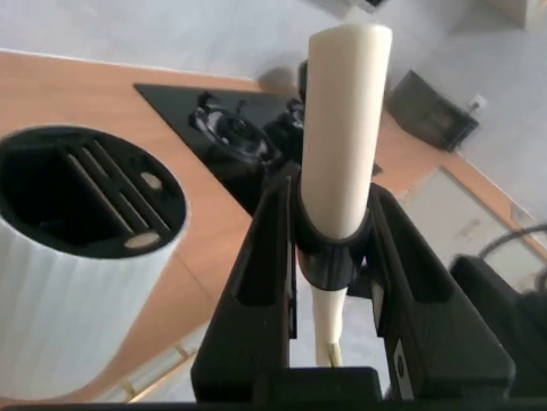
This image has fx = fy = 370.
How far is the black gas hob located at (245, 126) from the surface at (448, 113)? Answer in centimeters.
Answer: 119.1 cm
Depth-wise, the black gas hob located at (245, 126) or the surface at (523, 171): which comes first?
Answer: the black gas hob located at (245, 126)
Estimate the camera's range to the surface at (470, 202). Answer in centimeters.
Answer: 153.3 cm
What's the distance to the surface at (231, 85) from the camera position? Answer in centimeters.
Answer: 104.5 cm
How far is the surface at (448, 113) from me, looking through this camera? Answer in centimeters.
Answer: 162.6 cm
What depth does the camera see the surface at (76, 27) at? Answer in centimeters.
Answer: 71.2 cm
